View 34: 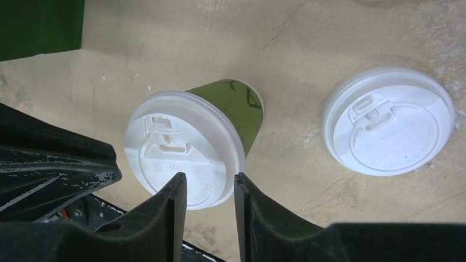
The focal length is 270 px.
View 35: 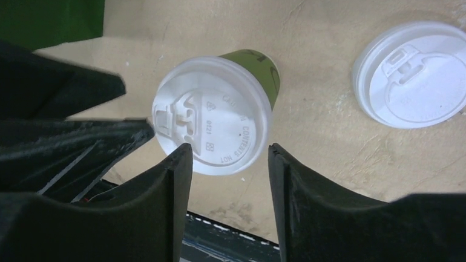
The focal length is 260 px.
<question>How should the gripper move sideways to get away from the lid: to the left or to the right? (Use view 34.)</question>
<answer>left</answer>
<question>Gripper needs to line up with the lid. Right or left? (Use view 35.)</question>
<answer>right</answer>
